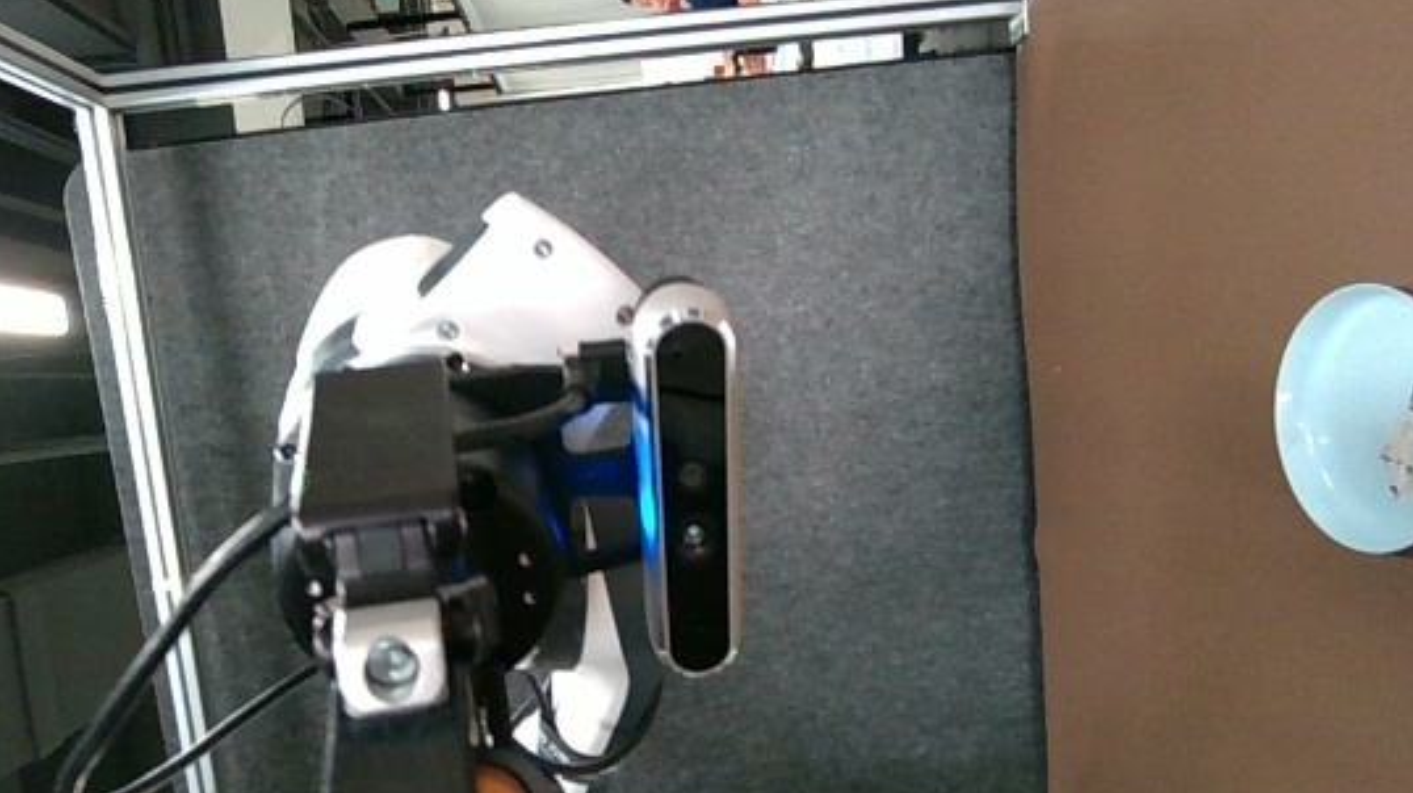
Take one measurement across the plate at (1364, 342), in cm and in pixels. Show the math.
True size ≈ 18.6 cm
Opposite edges: (1367, 284), (1367, 552)
Size in pixels = 552 - 284 = 268 px
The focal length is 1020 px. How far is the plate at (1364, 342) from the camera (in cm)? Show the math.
Distance from the camera = focal length * true size / size in pixels = 1020 * 18.6 / 268 = 70.8 cm
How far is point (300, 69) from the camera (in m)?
1.266
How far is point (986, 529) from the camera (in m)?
1.418
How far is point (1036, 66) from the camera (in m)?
1.239
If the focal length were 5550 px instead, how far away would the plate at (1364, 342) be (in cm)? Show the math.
Distance from the camera = focal length * true size / size in pixels = 5550 * 18.6 / 268 = 385.2 cm
